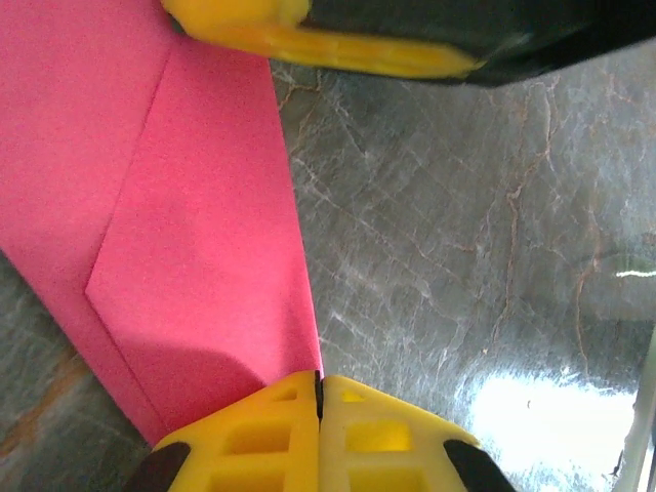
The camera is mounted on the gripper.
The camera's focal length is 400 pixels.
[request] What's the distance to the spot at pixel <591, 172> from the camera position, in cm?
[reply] 22.6 cm.
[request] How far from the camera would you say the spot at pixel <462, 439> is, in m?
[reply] 0.063 m.
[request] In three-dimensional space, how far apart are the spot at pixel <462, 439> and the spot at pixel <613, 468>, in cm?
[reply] 19.0 cm.
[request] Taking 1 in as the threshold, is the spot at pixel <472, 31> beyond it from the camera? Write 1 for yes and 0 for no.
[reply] 1
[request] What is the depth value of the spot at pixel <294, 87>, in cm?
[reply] 10.7 cm.
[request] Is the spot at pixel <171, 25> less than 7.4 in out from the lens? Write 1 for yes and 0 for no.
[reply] 1
